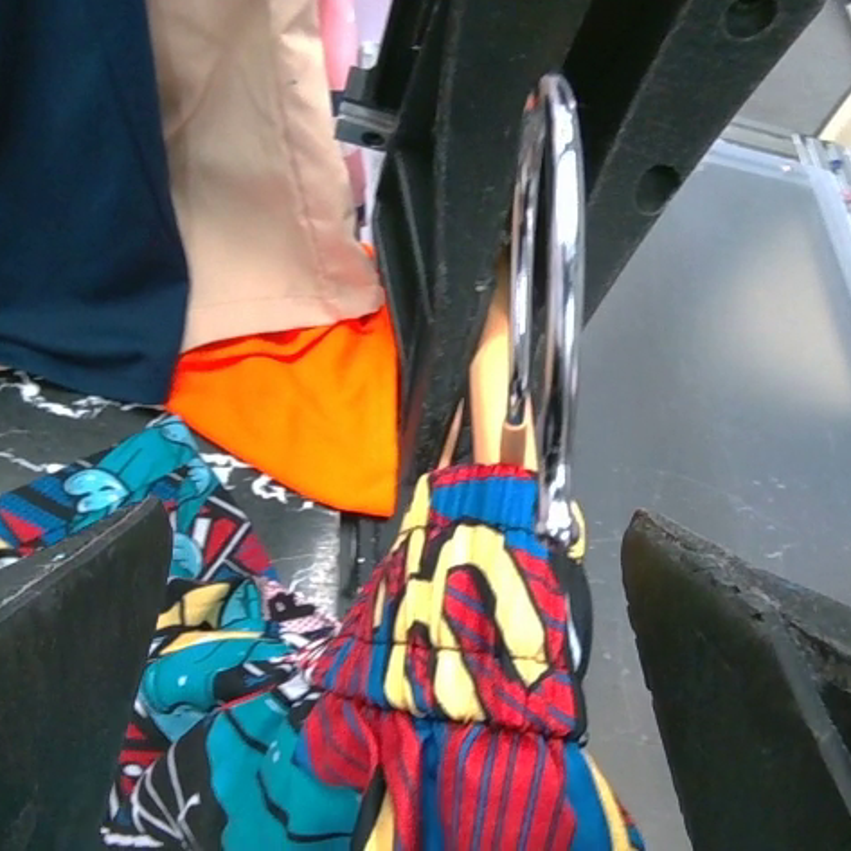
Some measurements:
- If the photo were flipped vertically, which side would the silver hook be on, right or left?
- Right.
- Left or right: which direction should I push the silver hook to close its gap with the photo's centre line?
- Left.
